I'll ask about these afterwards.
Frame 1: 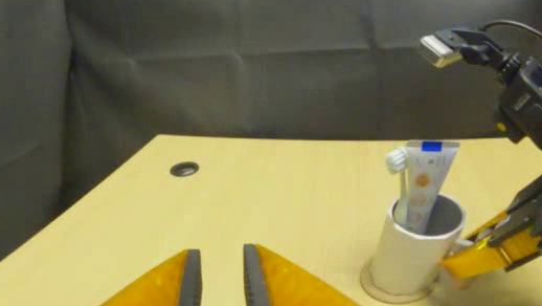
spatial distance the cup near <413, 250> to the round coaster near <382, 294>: 0.098 m
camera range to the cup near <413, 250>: 0.319 m
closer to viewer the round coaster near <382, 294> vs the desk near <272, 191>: the round coaster
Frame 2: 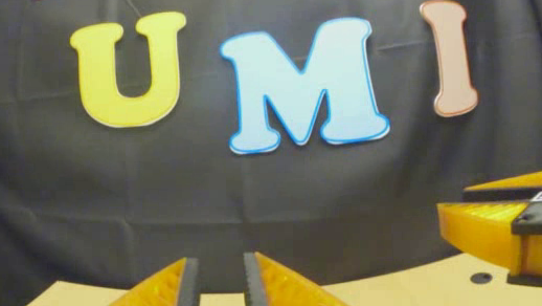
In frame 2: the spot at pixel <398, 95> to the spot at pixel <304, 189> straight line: 0.346 m
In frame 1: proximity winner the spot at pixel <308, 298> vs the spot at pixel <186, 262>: the spot at pixel <308, 298>
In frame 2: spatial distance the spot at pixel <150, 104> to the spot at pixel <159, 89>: 0.049 m
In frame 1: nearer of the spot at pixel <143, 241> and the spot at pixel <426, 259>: the spot at pixel <426, 259>
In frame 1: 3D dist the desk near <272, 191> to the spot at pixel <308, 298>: 0.527 m
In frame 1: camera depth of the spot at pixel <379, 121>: 0.766 m
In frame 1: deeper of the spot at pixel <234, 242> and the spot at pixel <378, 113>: the spot at pixel <378, 113>
